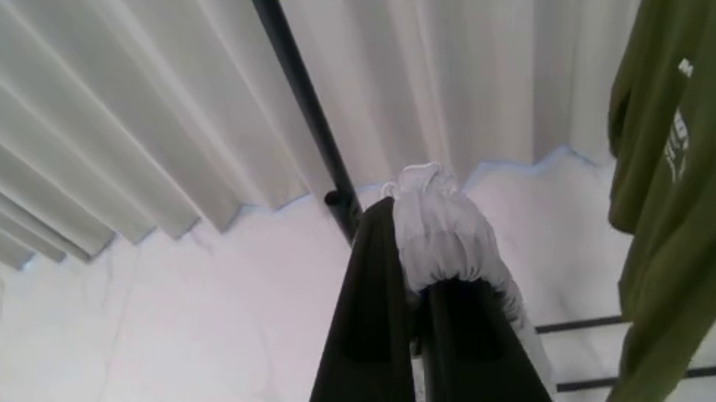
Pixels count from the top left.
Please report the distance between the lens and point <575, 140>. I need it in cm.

136

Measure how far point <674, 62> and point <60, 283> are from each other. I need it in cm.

180

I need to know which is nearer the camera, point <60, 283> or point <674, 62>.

point <674, 62>

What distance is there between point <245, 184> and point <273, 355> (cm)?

52

